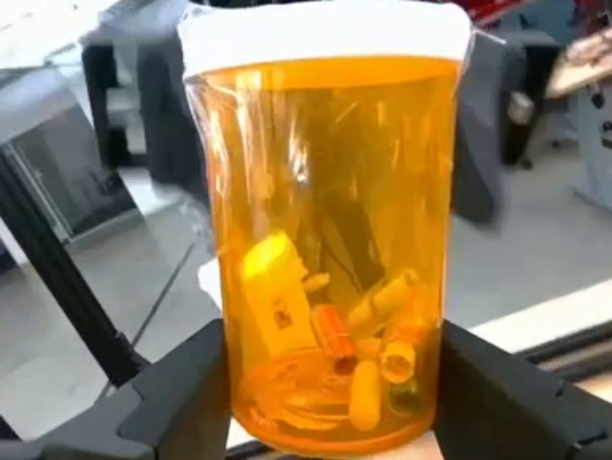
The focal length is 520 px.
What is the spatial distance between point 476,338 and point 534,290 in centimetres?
251.1

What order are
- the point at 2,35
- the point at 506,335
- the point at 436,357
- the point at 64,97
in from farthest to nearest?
the point at 64,97 → the point at 2,35 → the point at 506,335 → the point at 436,357

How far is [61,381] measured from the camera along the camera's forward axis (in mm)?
3528

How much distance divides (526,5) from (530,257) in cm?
175.1

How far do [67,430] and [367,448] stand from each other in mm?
48

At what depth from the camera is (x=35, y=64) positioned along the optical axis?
4788 mm

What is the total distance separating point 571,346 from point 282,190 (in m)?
0.74

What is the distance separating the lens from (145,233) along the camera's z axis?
5.94m

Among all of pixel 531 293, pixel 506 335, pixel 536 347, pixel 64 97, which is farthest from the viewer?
pixel 64 97

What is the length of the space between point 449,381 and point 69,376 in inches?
158.42

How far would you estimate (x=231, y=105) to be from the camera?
2.91 inches

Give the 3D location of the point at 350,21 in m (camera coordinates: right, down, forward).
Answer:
(0.006, -0.027, 0.068)

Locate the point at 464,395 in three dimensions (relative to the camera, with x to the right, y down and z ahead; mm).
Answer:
(25, 27, 83)

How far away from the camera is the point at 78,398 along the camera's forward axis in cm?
319.7

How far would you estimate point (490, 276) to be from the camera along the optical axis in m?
2.65

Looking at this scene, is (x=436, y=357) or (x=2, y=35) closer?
(x=436, y=357)

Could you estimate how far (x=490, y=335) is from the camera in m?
0.82

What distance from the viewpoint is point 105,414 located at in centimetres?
6.2

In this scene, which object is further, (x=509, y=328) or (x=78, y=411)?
(x=78, y=411)

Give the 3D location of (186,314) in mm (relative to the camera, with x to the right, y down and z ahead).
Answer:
(-881, 619, 3707)

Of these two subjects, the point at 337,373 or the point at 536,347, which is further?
the point at 536,347

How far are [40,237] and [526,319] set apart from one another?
70.9 centimetres

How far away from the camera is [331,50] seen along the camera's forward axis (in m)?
0.07
